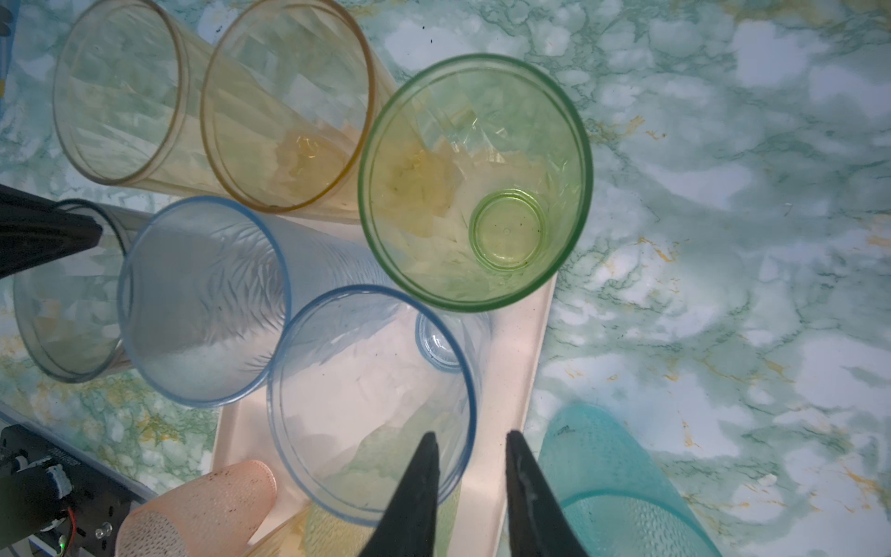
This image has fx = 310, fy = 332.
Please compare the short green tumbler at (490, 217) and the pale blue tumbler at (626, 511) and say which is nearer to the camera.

The pale blue tumbler

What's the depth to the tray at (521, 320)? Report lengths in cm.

~24.3 cm

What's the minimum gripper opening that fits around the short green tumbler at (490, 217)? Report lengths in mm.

~82 mm

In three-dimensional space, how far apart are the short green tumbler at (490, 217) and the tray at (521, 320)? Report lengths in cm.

~7.8 cm

